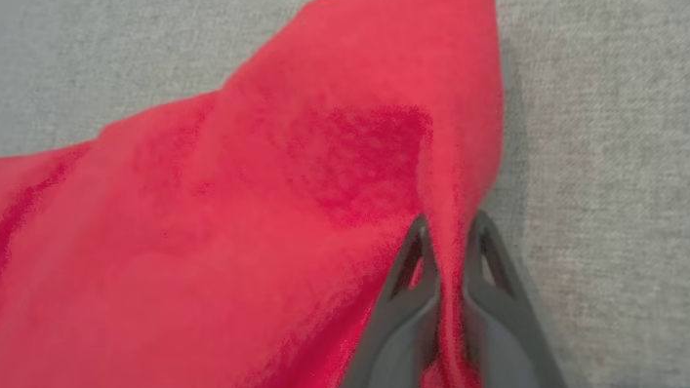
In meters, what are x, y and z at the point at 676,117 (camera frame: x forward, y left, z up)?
(0.104, -0.080, 0.019)

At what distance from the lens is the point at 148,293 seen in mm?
139

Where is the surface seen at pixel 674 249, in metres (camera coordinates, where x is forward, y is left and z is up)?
(0.096, -0.073, -0.012)

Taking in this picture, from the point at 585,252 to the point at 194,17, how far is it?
0.160 metres

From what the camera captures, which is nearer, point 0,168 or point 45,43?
point 0,168

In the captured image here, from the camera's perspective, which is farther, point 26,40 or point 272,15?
point 26,40

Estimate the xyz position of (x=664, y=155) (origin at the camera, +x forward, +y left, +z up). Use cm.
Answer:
(10.3, -7.5, 0.9)

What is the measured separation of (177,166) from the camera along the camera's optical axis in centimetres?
15.7

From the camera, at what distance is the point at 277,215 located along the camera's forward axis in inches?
5.44

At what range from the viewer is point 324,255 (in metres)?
0.122

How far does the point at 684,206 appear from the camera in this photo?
0.098 meters

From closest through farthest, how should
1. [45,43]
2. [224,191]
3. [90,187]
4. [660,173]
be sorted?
1. [660,173]
2. [224,191]
3. [90,187]
4. [45,43]

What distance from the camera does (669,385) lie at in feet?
0.295

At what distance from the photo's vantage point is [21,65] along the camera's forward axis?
23.0 centimetres

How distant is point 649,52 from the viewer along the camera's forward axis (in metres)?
0.112

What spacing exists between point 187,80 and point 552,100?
0.407 feet

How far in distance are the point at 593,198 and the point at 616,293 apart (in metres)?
0.023

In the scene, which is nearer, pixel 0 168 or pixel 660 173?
pixel 660 173

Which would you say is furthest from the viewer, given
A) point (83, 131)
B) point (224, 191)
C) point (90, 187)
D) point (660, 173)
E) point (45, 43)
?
point (45, 43)

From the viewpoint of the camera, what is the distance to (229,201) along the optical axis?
0.467ft

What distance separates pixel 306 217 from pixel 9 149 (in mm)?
145

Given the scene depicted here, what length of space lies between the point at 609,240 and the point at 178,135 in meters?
0.130

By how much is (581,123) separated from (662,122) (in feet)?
0.062
